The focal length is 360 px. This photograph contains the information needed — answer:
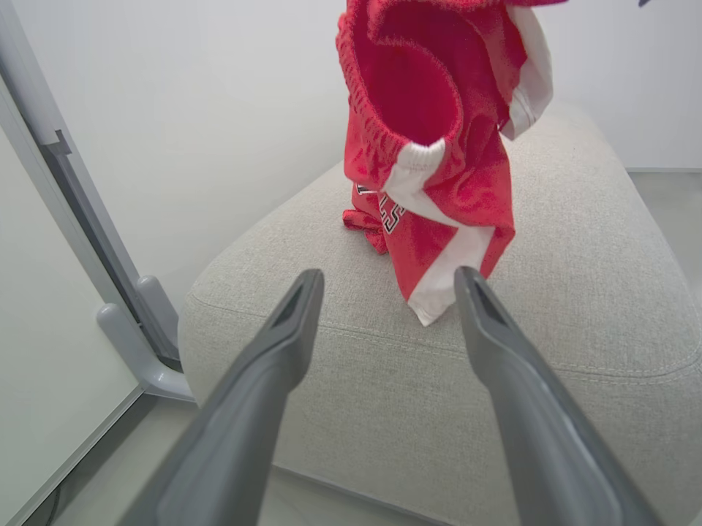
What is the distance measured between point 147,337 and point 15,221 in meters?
0.286

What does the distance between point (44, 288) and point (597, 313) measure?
670mm

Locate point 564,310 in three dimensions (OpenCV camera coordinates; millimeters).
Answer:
(172, 38, 270)

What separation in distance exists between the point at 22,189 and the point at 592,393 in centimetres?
67.8

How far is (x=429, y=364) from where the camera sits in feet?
0.938

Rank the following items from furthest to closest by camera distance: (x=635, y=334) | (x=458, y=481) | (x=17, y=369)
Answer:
1. (x=17, y=369)
2. (x=458, y=481)
3. (x=635, y=334)

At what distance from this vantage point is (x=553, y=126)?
0.678 metres

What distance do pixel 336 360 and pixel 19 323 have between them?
458 millimetres

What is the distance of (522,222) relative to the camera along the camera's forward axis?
36.6 centimetres

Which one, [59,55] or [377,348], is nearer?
[377,348]

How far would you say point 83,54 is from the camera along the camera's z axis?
536 mm

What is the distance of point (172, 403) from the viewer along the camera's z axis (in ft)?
2.372

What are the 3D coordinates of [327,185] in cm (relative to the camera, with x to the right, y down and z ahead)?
(-3.5, -12.3, 57.2)

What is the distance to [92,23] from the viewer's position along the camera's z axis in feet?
1.764

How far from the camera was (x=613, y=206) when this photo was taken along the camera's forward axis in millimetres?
375

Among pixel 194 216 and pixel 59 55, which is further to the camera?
pixel 194 216

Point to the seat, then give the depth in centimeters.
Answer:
[585,306], 26.7 centimeters

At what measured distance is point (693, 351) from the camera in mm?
231
